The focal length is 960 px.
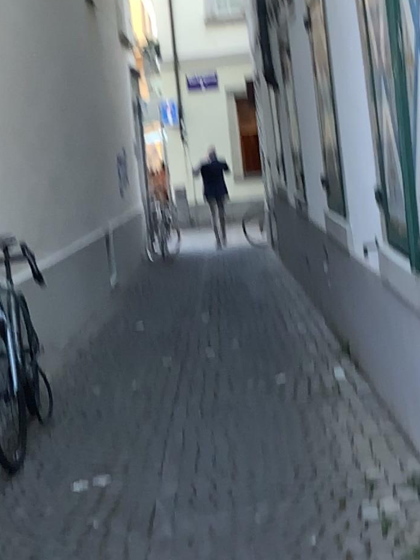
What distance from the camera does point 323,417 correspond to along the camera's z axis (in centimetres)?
478

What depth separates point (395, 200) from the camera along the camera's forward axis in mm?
3682

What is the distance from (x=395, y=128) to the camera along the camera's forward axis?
3.53 meters

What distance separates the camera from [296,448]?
436 centimetres

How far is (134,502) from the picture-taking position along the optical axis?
392 centimetres

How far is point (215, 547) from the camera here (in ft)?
11.2

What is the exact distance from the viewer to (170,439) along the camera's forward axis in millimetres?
4679

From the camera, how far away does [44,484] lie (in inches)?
165
